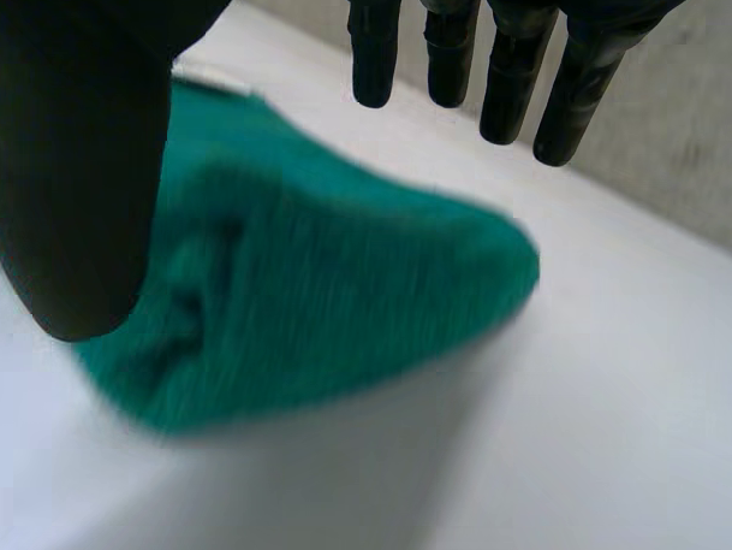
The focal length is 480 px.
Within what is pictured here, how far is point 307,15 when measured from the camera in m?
0.75

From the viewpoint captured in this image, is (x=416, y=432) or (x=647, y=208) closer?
(x=416, y=432)

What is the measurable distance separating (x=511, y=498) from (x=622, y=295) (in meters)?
0.21

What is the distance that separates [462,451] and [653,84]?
52.9 centimetres

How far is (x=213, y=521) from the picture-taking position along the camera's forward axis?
4.66 inches

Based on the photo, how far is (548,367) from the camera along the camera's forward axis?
216 millimetres

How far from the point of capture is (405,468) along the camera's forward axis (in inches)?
5.84

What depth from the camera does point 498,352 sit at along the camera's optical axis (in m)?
0.21

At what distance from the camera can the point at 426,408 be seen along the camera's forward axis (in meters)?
0.17

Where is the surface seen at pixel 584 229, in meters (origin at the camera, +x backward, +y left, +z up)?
(-0.403, -0.185, 0.039)

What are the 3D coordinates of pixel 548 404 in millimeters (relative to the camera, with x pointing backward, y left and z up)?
(-195, -75, -53)

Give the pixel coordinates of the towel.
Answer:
(325, 300)

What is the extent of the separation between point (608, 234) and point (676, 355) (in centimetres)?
17.2

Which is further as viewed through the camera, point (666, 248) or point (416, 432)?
point (666, 248)

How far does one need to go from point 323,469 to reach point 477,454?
56 millimetres

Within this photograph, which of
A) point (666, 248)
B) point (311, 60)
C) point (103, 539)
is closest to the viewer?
point (103, 539)

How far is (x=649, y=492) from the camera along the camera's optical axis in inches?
6.90

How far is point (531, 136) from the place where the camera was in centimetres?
60.3
